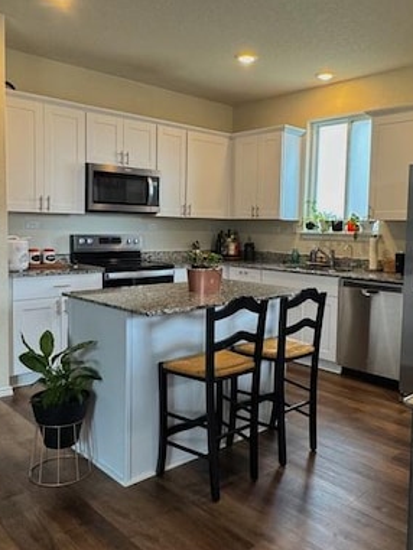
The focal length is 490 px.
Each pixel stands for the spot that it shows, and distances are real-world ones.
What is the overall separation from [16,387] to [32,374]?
185 millimetres

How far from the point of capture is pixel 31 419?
3448mm

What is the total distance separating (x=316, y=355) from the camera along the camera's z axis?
2.84 meters

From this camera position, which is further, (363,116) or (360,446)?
(363,116)

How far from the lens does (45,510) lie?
93.4 inches

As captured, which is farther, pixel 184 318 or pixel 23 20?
pixel 23 20

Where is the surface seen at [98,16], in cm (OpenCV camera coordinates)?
(-79, -193, 369)

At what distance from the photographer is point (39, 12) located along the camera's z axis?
366 cm

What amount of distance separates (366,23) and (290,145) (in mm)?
1864

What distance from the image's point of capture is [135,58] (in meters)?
4.61

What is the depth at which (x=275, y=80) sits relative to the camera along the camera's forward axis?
5.11m

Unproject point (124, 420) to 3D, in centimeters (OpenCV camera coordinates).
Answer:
(-41, 74, 257)

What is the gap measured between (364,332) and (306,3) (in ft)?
8.62

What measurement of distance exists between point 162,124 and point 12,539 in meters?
4.11

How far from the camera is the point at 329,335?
448cm

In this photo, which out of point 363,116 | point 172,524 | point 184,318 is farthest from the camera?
point 363,116

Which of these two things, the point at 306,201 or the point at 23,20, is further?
the point at 306,201

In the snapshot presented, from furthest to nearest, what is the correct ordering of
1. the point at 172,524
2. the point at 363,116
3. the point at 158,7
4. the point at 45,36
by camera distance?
the point at 363,116 → the point at 45,36 → the point at 158,7 → the point at 172,524

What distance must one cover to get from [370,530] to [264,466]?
2.38ft

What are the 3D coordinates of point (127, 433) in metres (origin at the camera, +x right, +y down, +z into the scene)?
(-0.39, 0.81, 2.57)

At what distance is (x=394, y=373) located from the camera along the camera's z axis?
4.02m

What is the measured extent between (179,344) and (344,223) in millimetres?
3004

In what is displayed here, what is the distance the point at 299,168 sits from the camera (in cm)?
549
